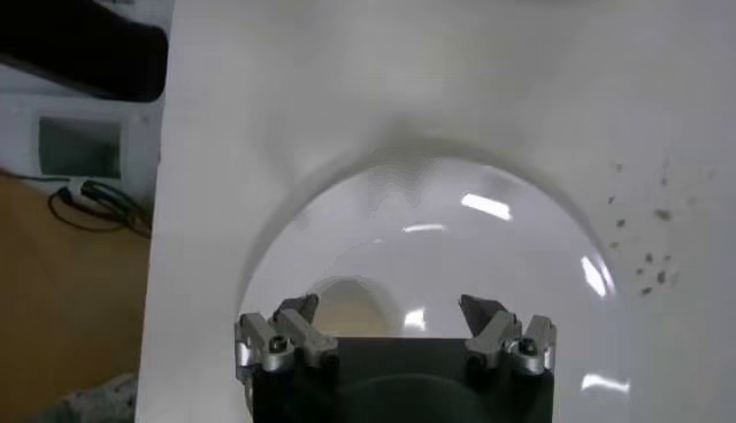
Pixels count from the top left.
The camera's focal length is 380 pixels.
<question>Can you tell if the spot at 491,347 is closer to the camera than the plate at pixel 495,248? Yes or no?</question>
<answer>yes</answer>
<question>From the camera's point of view, is the spot at 129,394 or the spot at 168,181 farther away?</question>
<answer>the spot at 129,394</answer>
<question>What distance separates the plate at pixel 495,248 from the spot at 213,387?</question>
<answer>262 millimetres</answer>
<question>What's the distance to the spot at 207,321 from the camera position?</question>
<answer>309 millimetres</answer>
<question>What's the distance from my viewpoint to the spot at 322,286?</question>
<answer>310 millimetres</answer>
<question>Can you estimate how far the spot at 491,347 is from the spot at 207,321?</question>
<answer>244 millimetres</answer>
